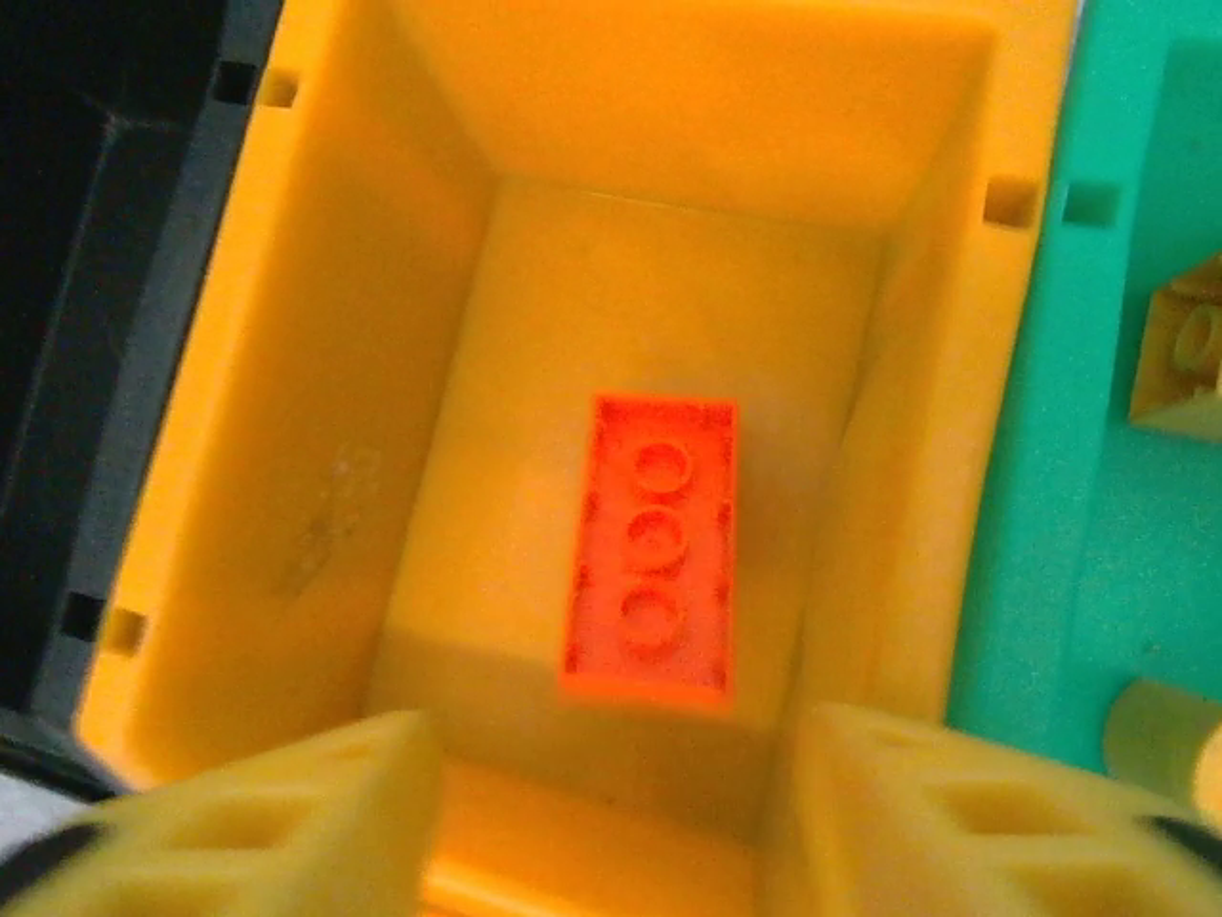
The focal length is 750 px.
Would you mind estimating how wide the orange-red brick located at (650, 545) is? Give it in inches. 1.1
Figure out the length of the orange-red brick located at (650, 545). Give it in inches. 2.2
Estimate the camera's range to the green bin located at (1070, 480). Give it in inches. 3.7
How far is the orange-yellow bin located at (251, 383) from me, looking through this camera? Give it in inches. 4.7
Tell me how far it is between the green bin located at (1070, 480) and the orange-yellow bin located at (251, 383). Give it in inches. 4.7
